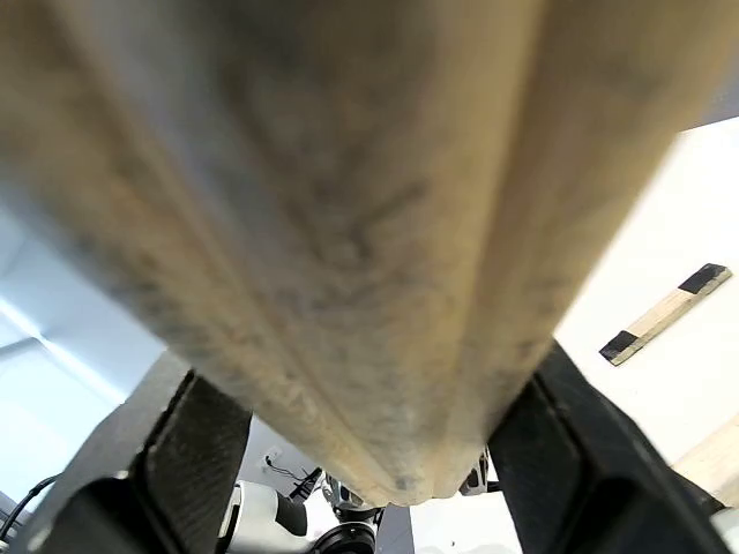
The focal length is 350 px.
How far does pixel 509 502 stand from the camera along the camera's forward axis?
72 millimetres

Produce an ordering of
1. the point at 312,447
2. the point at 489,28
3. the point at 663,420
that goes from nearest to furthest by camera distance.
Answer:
the point at 489,28, the point at 312,447, the point at 663,420

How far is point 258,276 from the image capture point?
0.162ft

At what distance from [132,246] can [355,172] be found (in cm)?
3.1

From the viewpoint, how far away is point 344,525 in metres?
0.356

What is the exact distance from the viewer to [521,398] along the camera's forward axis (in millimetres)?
67

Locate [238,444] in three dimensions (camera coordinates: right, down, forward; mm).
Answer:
(-28, 32, 78)

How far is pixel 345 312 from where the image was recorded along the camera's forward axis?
0.170 feet

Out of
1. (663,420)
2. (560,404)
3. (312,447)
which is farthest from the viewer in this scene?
(663,420)

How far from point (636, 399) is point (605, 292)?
18.4 centimetres

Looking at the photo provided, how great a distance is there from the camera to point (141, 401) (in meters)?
0.062

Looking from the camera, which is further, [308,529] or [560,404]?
[308,529]

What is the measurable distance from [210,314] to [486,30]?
0.049 metres

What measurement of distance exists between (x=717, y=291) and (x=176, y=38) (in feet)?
1.534

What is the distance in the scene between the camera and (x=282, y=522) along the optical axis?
1.162 feet

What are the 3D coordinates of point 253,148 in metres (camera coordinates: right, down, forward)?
(-0.013, -0.017, 0.041)

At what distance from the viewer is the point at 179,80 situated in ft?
0.127

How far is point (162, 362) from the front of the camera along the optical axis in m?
0.069

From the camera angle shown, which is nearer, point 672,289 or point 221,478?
point 221,478

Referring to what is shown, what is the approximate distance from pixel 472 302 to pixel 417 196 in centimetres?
2.0

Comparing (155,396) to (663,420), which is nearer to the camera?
(155,396)

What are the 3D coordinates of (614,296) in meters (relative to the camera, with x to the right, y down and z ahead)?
(0.314, -0.003, 0.445)

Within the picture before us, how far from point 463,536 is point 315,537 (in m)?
0.154
